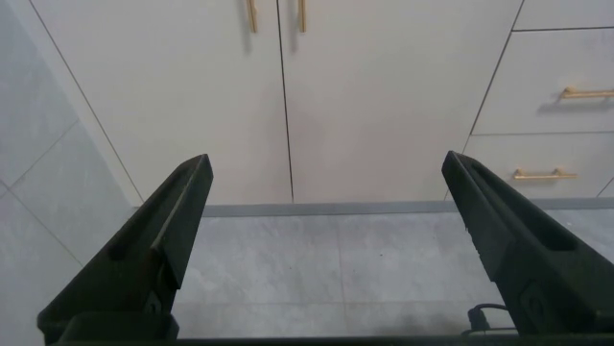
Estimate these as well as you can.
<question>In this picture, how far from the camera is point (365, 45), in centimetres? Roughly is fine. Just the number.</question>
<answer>57</answer>
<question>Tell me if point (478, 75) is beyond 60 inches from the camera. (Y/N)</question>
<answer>N.</answer>
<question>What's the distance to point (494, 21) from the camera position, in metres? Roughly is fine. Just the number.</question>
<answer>0.54</answer>
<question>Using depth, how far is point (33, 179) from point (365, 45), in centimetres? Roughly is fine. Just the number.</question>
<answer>64</answer>
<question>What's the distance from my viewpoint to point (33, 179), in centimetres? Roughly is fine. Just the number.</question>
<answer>54</answer>
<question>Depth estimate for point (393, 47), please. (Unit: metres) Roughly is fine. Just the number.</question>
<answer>0.57</answer>
